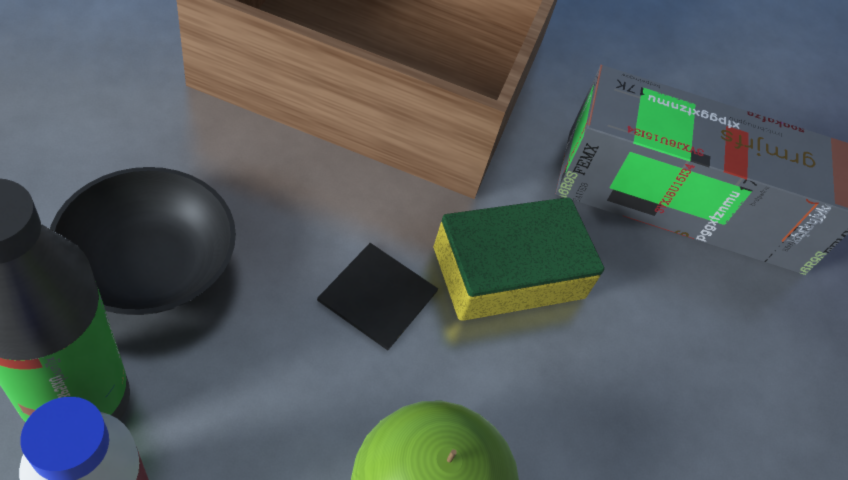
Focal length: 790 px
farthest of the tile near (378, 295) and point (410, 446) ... tile near (378, 295)
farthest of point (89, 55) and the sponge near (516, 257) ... point (89, 55)
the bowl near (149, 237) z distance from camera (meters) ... 0.480
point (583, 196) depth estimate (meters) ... 0.552
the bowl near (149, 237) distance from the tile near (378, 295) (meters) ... 0.144
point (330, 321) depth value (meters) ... 0.472
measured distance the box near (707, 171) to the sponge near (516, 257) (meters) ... 0.139
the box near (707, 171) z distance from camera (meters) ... 0.504
